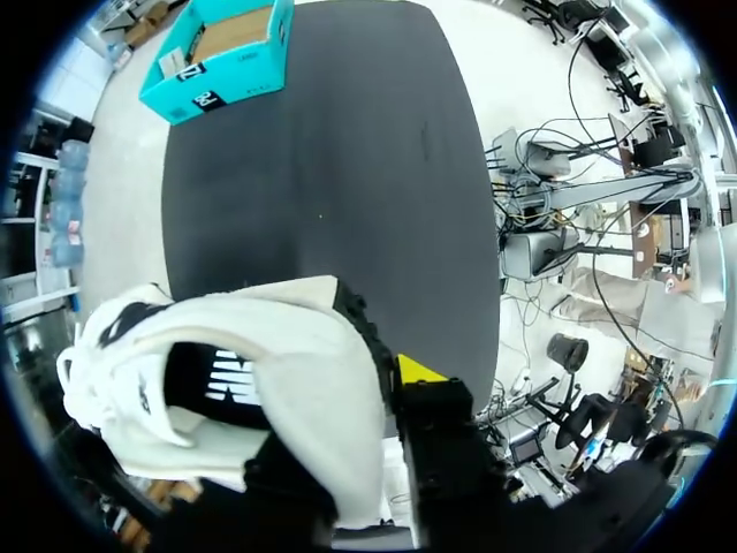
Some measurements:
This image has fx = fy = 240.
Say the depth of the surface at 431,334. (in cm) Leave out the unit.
46.6
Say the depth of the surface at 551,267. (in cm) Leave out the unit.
95.9
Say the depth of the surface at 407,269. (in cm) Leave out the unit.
44.4
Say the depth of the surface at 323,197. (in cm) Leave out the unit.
40.9
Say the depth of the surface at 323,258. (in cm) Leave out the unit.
42.1
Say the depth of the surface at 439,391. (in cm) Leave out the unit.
7.8
